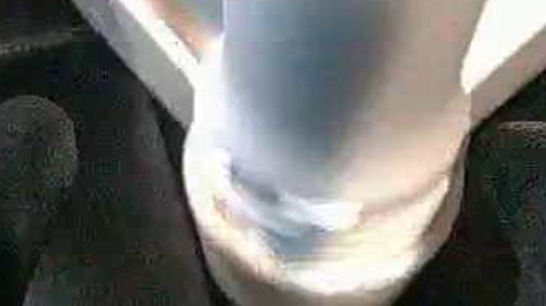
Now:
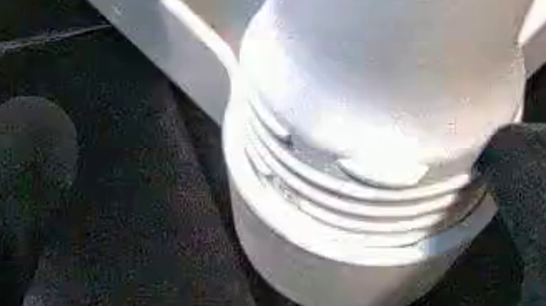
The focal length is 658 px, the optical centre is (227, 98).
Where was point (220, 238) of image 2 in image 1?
[193, 255]
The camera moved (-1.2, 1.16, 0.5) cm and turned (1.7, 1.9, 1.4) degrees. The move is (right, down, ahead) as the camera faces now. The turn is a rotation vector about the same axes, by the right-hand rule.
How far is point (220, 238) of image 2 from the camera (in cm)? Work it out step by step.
In image 1: (193, 255)
Lens distortion: small
Corrected for the turn = (193, 255) rotated by (-1.7, -1.9, -1.4) degrees = (175, 277)
Shift in x = 175 - 220 = -45 px
Pixels from centre = 175 - 227 = -52 px
Depth = (focal length * move right - pixels from centre * move ahead) / shift = (658 * (-1.2) - (-52) * 0.5) / (-45) = (-789.6 - (-26)) / (-45) = -763.6 / (-45) = 17.0 cm
